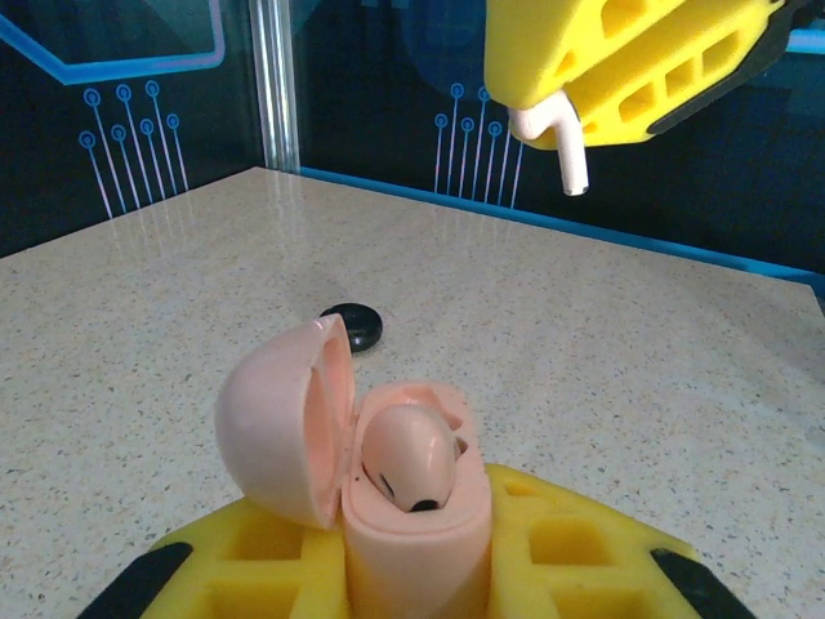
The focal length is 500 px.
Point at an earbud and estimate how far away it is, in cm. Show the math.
Location: (410, 450)
Edges: (399, 507), (419, 405)
Apparent span = √((419 - 399)² + (507 - 405)²) = 104 px
Physical span ≈ 1.3 cm
Depth = focal length × physical span / apparent span = 500 × 1.3 / 104 = 6.2 cm
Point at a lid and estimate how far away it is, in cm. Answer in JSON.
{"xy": [288, 399], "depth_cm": 6.1}
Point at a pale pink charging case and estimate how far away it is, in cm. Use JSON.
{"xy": [290, 424], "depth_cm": 5.8}
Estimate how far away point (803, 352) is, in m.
0.392
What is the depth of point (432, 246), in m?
0.532
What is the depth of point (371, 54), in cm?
65.1
